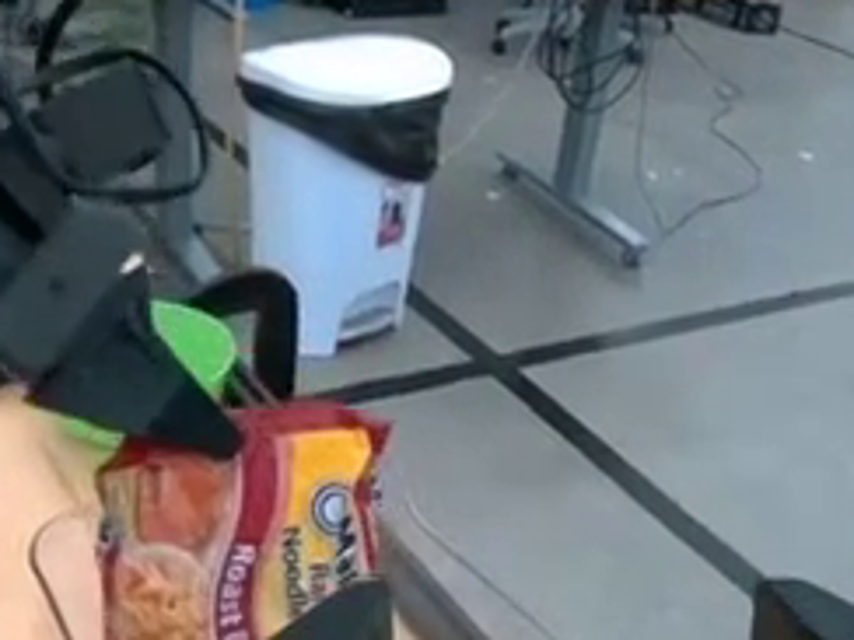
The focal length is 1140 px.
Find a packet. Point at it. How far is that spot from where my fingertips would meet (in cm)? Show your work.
Where the fingertips would meet: pixel (569, 624), depth ≈ 10.9 cm
Packet: pixel (232, 540), depth ≈ 41.7 cm
Ahead = object depth − fingertip depth = 41.7 − 10.9 = 30.8 cm
Right of the fingertips ≈ -9.4 cm
Down from the fingertips ≈ 2.2 cm
Distance = √(ahead² + right² + down²) = √(30.8² + (-9.4)² + 2.2²) = 32.3 cm
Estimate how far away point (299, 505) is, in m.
0.43
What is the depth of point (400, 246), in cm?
247.4
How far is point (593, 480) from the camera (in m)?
2.21
